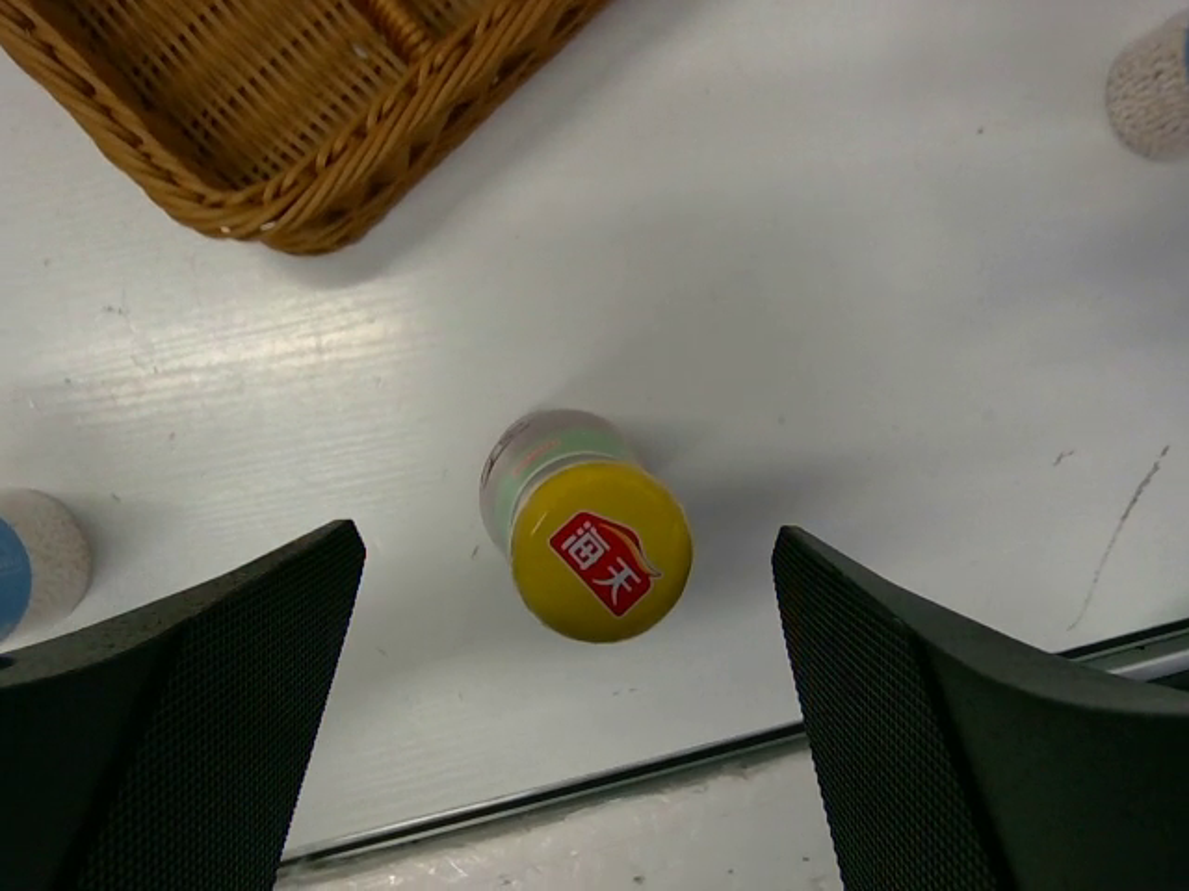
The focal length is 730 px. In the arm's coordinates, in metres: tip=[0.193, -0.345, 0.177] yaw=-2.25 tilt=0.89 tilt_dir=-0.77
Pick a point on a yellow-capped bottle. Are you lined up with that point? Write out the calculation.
Yellow-capped bottle: pixel (591, 533)
Where the gripper would land if it went straight down: (562, 536)
Error right in the picture ≈ 0.004 m
Error up in the picture ≈ 0.003 m
Picture right, in the arm's axes = (cos(yaw), sin(yaw)) = (cos(-2.25), sin(-2.25)) = (-0.628, -0.778)
Picture up, in the arm's axes = (-sin(yaw), cos(yaw)) = (0.778, -0.628)
Move = error right * picture right + error up * picture up = 0.004 * (-0.628, -0.778) + 0.003 * (0.778, -0.628) = (0.000, -0.005) m
Target = tip + move = (0.193, -0.345) + (0.000, -0.005) = (0.193, -0.350) m
Distance to move = sqrt(0.000^2 + (-0.005)^2) = 0.005 m
Lined up (within 0.02 m)? 0.005 < 0.02, so yes
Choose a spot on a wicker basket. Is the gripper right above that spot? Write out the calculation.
Wicker basket: pixel (274, 121)
Where the gripper would land if it went straight down: (562, 536)
Error right in the picture ≈ -0.107 m
Error up in the picture ≈ 0.149 m
Picture right, in the arm's axes = (cos(yaw), sin(yaw)) = (cos(-2.25), sin(-2.25)) = (-0.628, -0.778)
Picture up, in the arm's axes = (-sin(yaw), cos(yaw)) = (0.778, -0.628)
Move = error right * picture right + error up * picture up = -0.107 * (-0.628, -0.778) + 0.149 * (0.778, -0.628) = (0.183, -0.010) m
Target = tip + move = (0.193, -0.345) + (0.183, -0.010) = (0.376, -0.355) m
Distance to move = sqrt(0.183^2 + (-0.010)^2) = 0.183 m
Lined up (within 0.02 m)? 0.183 >= 0.02, so no
